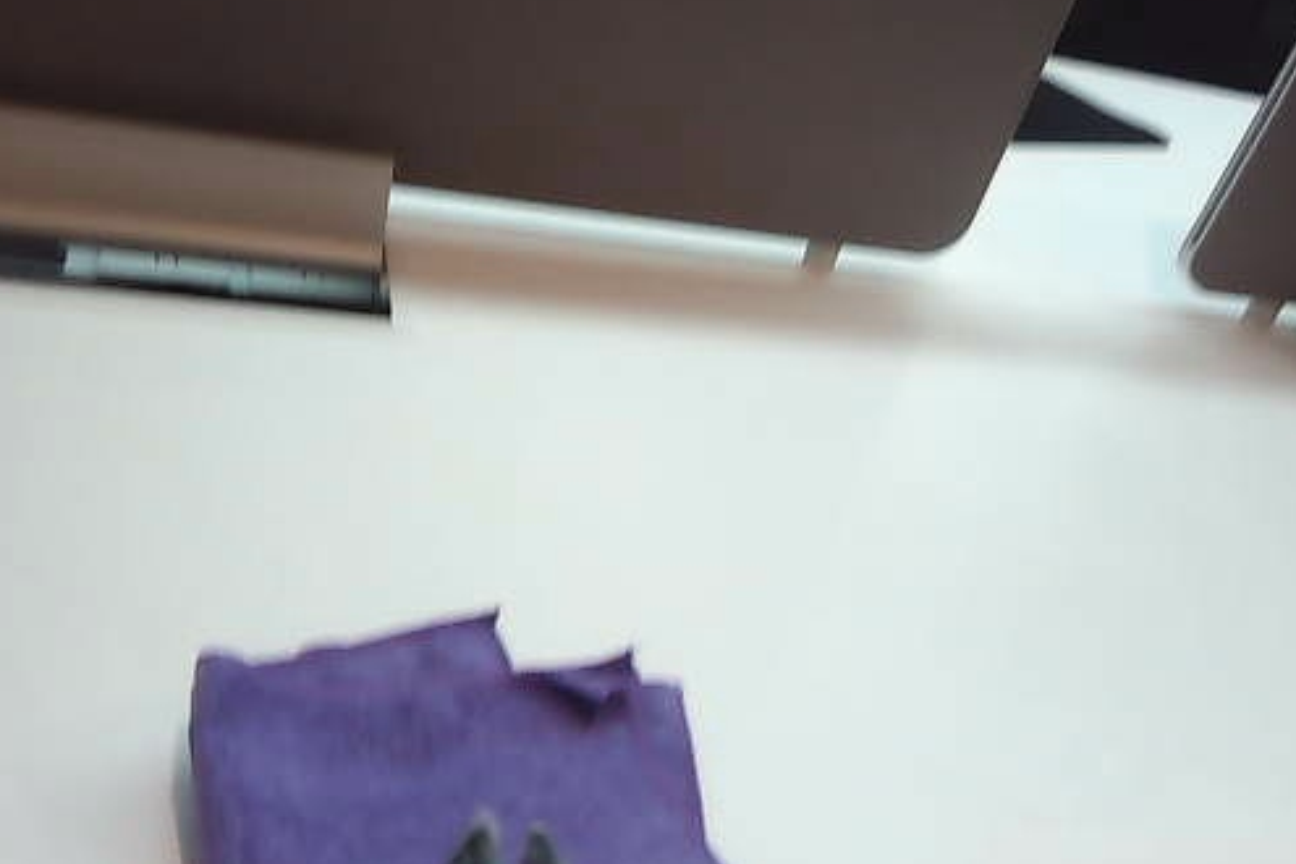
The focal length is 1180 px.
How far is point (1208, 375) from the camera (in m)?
0.838
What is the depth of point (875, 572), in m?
0.568
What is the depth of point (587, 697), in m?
0.435
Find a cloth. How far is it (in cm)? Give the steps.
Position in the image: (443, 805)
Endpoints: (200, 820), (700, 820)
Span in pixels = 700 - 200 = 500 px
True span ≈ 16.1 cm
Depth = focal length × true span / span in pixels = 1180 × 16.1 / 500 = 38.0 cm
